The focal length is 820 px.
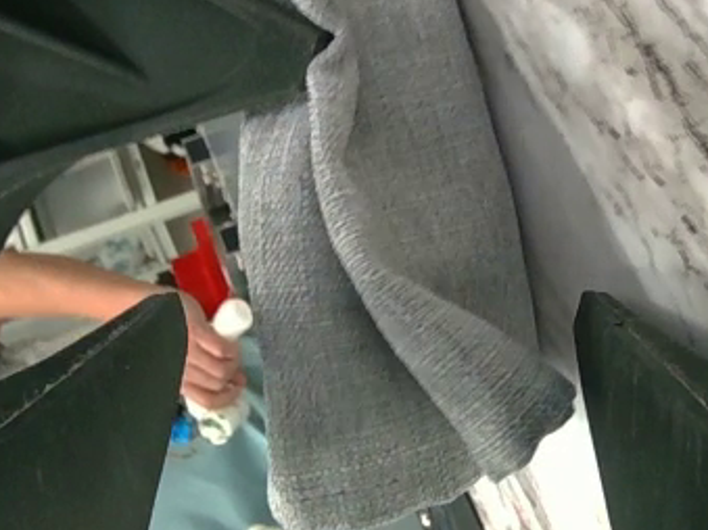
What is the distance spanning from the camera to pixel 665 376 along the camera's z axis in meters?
0.101

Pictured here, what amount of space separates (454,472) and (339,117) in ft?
0.235

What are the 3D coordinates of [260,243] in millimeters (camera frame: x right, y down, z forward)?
(-18, -4, 158)

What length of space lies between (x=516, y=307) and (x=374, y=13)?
0.066m

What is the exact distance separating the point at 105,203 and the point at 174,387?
2.313m

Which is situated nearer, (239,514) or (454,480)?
(454,480)

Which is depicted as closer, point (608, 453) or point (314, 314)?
point (608, 453)

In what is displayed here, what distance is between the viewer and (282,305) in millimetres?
157

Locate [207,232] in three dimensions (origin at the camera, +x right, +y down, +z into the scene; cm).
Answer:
(-21.1, -4.9, 121.2)

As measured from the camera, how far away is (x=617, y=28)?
0.375 ft

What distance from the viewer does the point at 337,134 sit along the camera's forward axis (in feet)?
0.491

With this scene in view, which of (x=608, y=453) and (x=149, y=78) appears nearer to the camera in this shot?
(x=608, y=453)

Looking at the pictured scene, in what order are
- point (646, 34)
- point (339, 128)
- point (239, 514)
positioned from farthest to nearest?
1. point (239, 514)
2. point (339, 128)
3. point (646, 34)

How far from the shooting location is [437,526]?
0.421 m

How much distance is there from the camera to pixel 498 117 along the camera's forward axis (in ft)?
0.545

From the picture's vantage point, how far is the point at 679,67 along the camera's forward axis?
4.10 inches

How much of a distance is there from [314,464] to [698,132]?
93 millimetres

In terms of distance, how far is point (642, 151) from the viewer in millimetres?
121

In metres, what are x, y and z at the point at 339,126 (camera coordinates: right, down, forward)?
(-0.003, -0.026, 0.150)

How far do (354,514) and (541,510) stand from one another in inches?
4.20

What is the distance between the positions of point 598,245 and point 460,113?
0.123 feet

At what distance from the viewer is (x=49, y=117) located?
0.543ft

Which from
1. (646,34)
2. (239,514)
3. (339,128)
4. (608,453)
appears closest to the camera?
(646,34)
